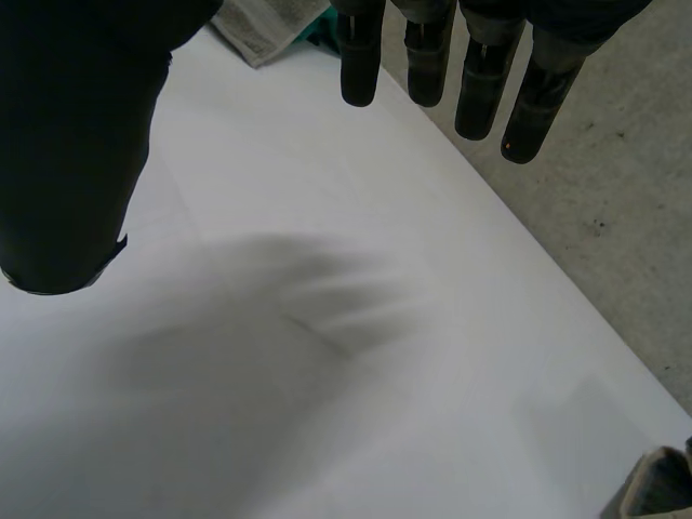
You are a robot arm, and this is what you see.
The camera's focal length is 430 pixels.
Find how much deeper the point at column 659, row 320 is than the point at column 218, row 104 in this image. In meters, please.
0.228 m

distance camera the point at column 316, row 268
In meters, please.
0.247 m

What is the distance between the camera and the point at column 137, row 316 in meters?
0.164 m

